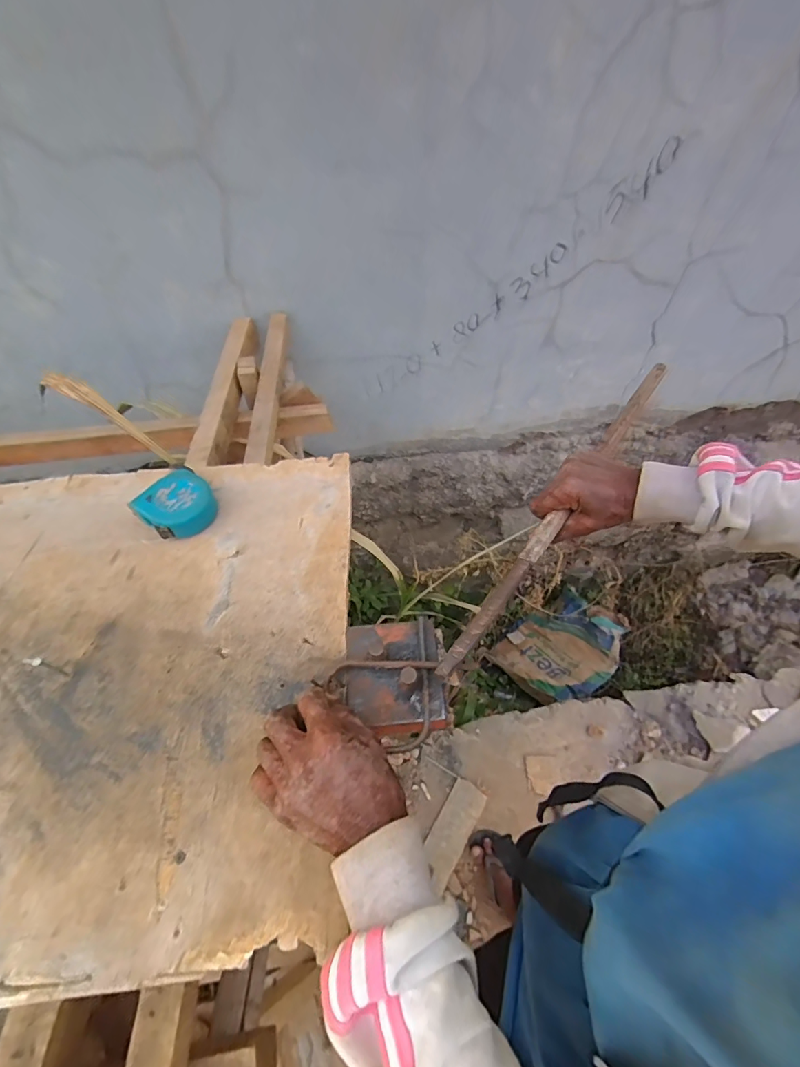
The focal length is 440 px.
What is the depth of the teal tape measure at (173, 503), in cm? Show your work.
Edge pixels: (150, 527), (208, 482)
Physical span ≈ 8.8 cm
Span in the image = √((208 - 150)² + (527 - 482)²) = 73 px
Distance from the camera = focal length × physical span / span in the image = 440 × 8.8 / 73 = 53.0 cm
